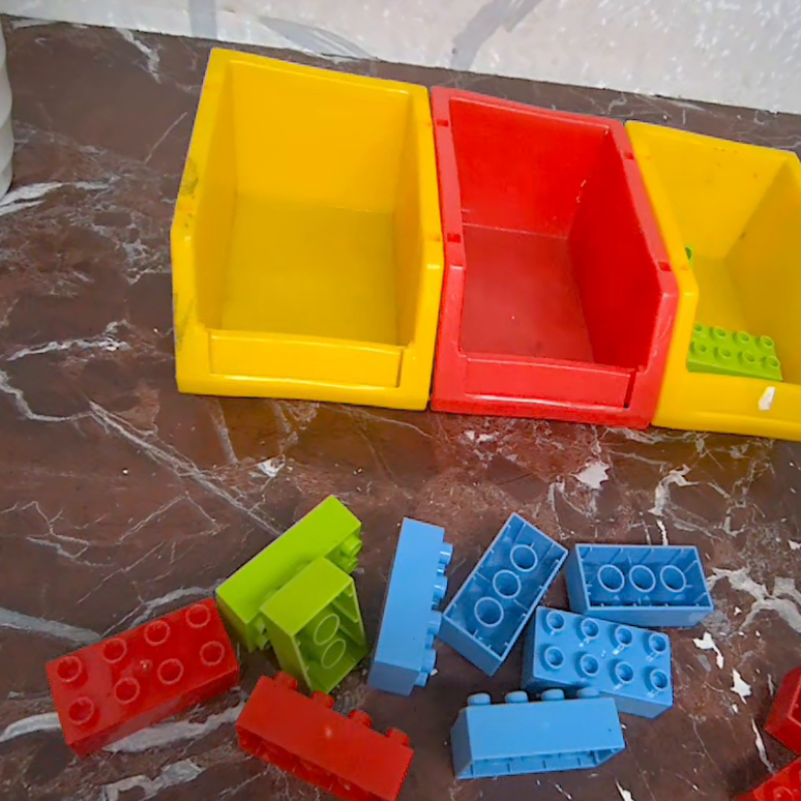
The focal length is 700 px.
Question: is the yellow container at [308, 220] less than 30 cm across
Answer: Yes

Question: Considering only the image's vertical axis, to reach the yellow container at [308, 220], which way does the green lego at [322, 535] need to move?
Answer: Up

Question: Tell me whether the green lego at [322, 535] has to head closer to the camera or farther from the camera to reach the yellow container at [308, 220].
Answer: Farther

